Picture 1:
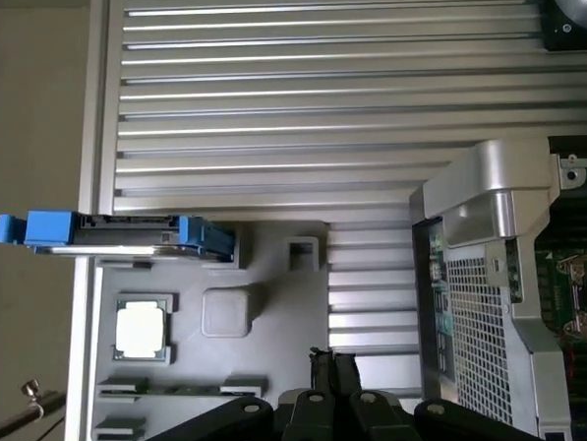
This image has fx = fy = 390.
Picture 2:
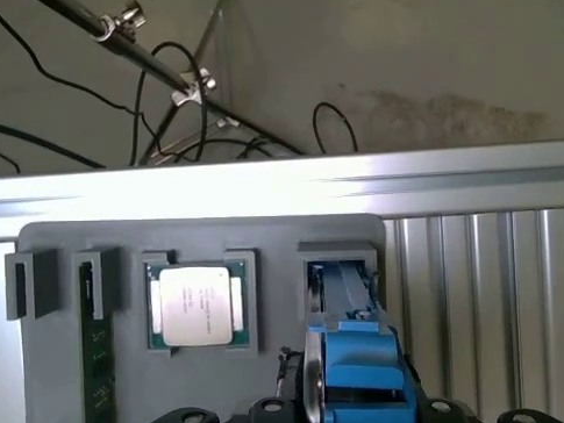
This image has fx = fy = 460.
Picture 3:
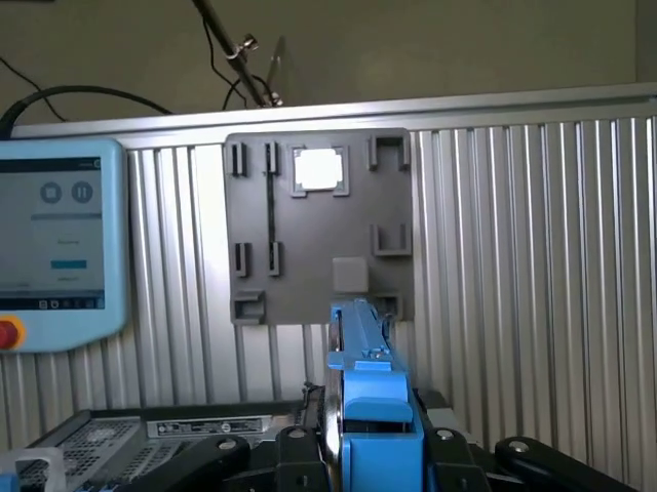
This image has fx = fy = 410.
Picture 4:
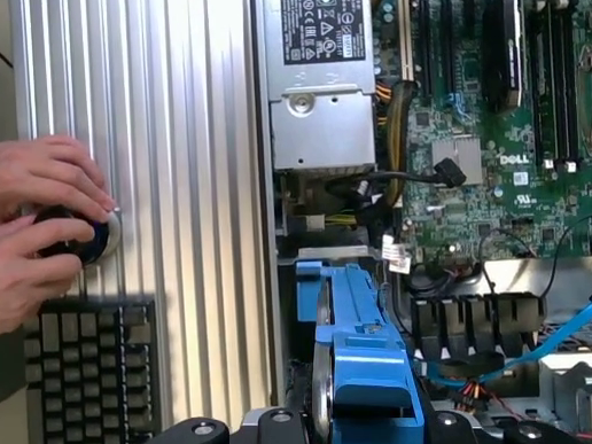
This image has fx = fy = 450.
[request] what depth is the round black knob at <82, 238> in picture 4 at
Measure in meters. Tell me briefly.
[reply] It's 0.41 m away.
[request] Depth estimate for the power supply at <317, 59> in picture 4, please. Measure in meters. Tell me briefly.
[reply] I'd say 0.28 m.
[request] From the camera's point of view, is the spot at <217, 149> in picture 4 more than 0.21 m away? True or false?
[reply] True.
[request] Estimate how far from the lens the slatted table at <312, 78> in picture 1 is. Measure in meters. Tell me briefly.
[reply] It's 0.41 m away.
